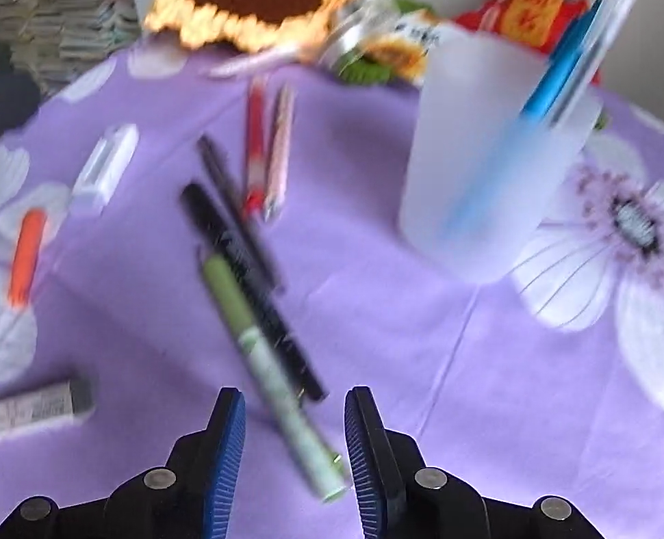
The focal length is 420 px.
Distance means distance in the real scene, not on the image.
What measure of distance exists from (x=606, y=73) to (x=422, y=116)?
552 millimetres

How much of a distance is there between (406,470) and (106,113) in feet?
1.046

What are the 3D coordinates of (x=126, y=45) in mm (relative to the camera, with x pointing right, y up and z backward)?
(-513, 587, -883)

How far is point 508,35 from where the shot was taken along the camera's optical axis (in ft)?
1.347

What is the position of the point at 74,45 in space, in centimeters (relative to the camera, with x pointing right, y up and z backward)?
(-73.6, 67.8, -94.8)

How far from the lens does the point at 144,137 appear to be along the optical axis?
0.257 m

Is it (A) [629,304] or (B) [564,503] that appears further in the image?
(A) [629,304]

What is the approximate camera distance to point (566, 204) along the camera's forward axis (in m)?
0.238

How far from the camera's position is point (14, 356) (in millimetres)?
159

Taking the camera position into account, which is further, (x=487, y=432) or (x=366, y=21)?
(x=366, y=21)

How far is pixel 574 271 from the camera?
0.206 metres

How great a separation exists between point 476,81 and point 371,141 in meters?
0.100

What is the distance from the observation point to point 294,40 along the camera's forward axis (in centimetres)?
30.0

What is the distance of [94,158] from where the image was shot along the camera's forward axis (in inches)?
8.84

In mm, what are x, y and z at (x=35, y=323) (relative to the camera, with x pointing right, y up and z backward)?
(-145, -25, -170)

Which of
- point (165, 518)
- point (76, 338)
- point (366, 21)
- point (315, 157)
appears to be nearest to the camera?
point (165, 518)

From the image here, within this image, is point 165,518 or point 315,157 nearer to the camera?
point 165,518

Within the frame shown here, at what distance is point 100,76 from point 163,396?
320mm

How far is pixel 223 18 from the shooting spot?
287 mm

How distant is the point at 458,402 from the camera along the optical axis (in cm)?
16.1

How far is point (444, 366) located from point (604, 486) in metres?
0.095

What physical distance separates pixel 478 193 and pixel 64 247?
20.8 centimetres

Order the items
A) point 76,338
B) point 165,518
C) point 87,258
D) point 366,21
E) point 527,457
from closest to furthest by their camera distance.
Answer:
point 165,518 → point 527,457 → point 76,338 → point 87,258 → point 366,21
